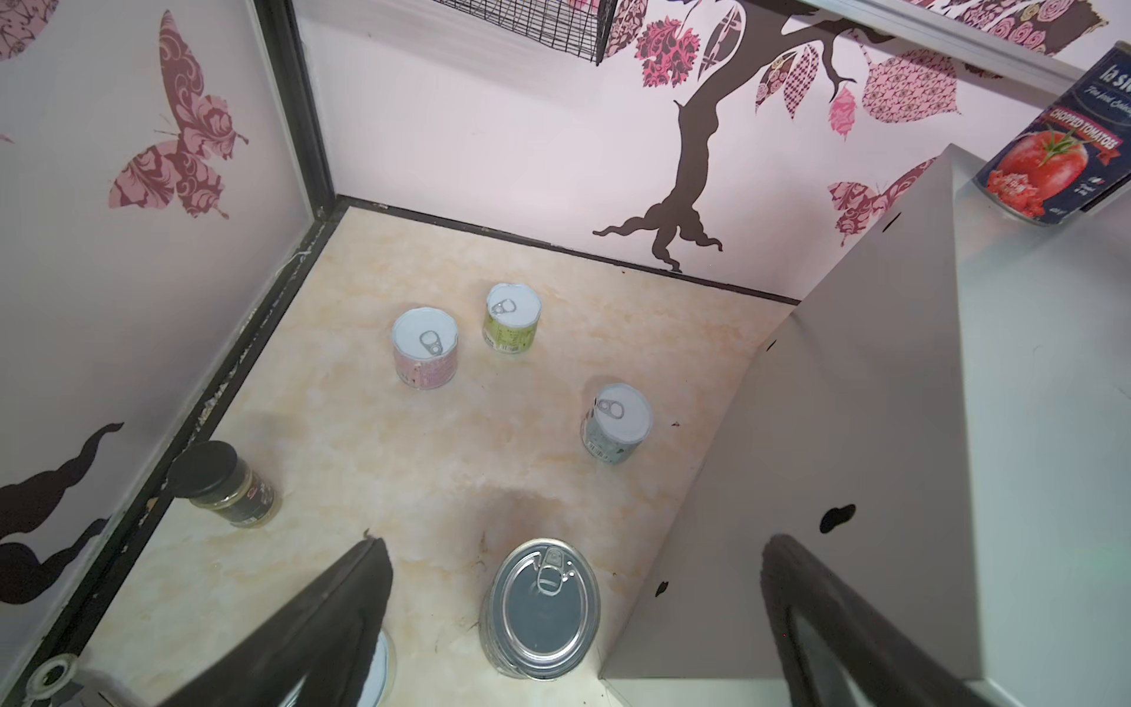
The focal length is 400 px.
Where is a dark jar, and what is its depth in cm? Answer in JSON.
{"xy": [214, 477], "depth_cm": 29.6}
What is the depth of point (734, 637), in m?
0.214
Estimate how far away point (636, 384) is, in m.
0.579
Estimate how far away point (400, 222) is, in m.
0.649
